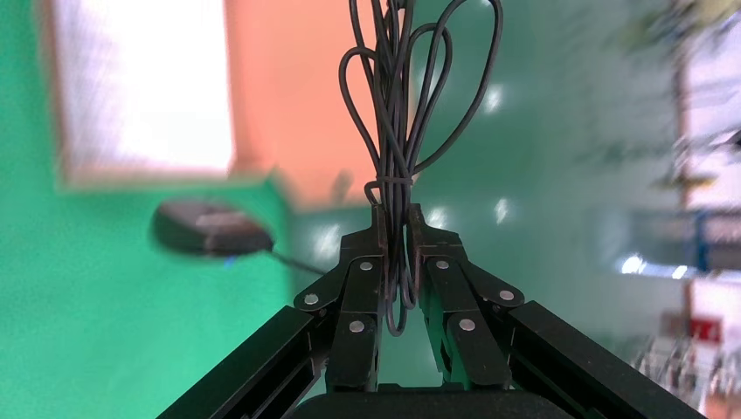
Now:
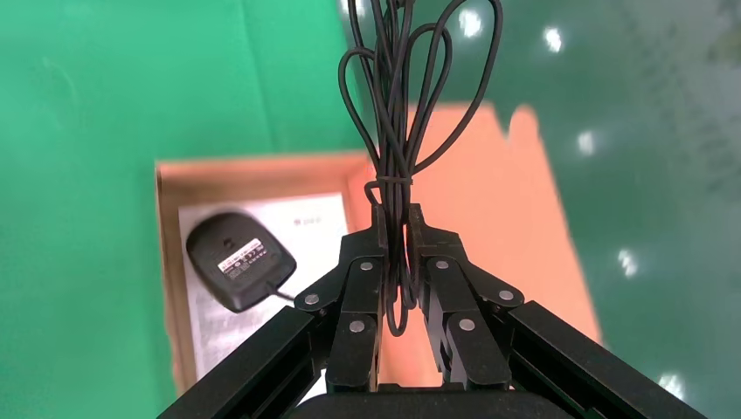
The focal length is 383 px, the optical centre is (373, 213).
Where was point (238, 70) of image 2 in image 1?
out of view
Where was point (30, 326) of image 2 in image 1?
out of view
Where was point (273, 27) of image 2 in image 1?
out of view
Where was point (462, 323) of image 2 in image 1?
on the gripper
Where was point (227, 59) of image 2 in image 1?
out of view
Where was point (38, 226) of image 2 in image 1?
out of view
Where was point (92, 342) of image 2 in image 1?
out of view
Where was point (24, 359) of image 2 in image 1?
out of view
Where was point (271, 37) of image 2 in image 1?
out of view
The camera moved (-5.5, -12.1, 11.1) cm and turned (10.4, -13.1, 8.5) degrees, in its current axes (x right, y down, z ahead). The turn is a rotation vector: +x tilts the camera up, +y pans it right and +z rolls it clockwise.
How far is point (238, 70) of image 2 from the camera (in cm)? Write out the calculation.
Same point in image 1: out of view, so can't triangulate
Depth by eye: about 36.3 cm
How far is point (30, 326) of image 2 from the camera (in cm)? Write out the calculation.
Same point in image 1: out of view, so can't triangulate
Depth by eye: about 24.5 cm
